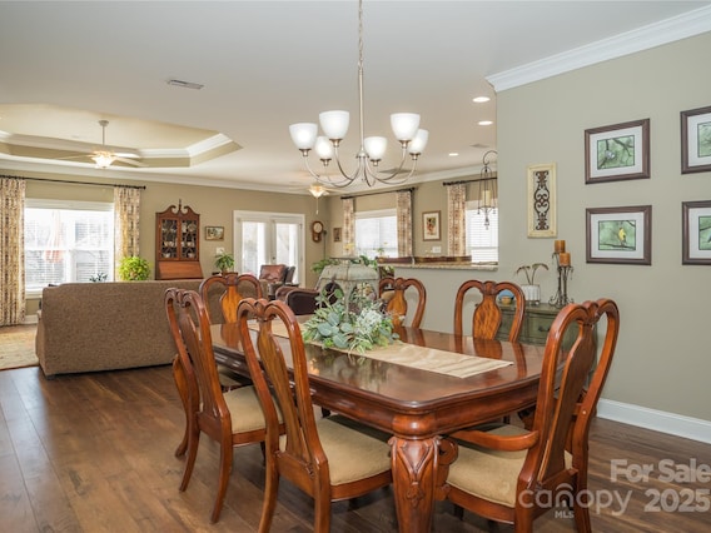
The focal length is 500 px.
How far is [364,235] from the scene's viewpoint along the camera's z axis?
11.2m

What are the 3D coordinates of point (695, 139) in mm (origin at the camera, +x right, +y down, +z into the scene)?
(2171, -813, 3294)

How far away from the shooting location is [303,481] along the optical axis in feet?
6.08

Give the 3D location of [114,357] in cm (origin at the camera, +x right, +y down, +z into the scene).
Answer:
(-242, 91, 499)

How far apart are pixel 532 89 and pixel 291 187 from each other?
771cm

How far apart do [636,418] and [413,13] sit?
123 inches

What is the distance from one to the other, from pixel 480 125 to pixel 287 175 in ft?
15.2

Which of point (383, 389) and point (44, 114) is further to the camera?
point (44, 114)

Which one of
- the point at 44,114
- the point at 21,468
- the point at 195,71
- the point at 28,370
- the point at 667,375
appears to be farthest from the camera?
the point at 44,114

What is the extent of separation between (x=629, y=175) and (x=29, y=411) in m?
4.74

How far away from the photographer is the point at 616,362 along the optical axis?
3724 mm

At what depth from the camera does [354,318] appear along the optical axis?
2.44 m

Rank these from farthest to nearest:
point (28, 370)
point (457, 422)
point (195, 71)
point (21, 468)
point (28, 370) → point (195, 71) → point (21, 468) → point (457, 422)

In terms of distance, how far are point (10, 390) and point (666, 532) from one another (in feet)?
15.8

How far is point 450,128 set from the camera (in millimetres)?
6111

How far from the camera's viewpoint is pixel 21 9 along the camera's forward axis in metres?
3.05

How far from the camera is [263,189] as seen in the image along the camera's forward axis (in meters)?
11.2

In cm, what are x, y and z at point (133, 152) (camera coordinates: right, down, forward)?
(-386, -199, 861)

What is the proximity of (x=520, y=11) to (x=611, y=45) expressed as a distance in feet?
2.88

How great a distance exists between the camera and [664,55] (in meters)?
3.43

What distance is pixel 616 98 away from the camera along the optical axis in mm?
3653

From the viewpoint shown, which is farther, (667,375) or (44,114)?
(44,114)

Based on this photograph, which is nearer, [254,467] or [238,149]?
[254,467]
